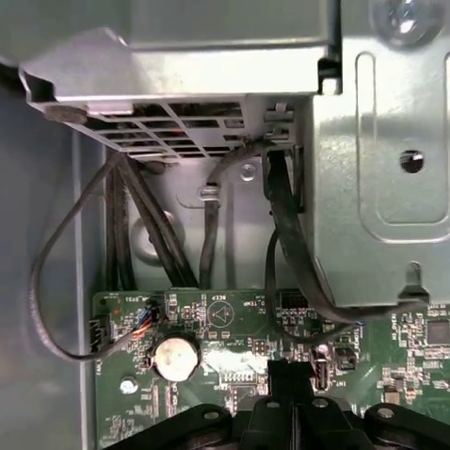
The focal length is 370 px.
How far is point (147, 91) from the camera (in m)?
0.093
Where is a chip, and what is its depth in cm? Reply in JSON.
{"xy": [438, 329], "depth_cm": 17.4}
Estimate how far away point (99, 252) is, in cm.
18.3
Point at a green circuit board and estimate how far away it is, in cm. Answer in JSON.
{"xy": [416, 362], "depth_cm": 17.5}
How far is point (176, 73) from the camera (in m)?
0.093
